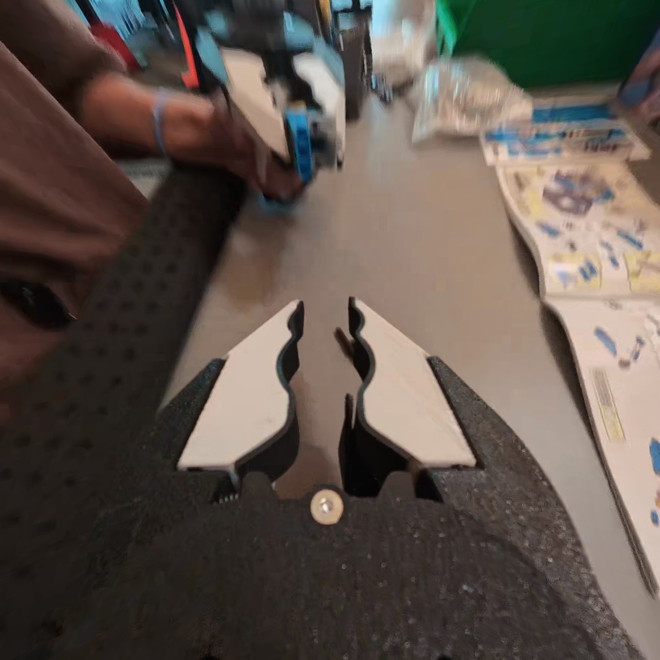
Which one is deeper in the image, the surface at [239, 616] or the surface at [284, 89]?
The surface at [284, 89]
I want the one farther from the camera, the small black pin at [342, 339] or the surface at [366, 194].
The surface at [366, 194]
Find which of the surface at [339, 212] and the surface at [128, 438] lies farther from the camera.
The surface at [339, 212]
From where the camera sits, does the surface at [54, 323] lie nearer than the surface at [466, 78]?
Yes
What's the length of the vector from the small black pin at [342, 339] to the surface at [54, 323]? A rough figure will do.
249 mm
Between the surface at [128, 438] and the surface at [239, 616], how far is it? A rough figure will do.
195 mm
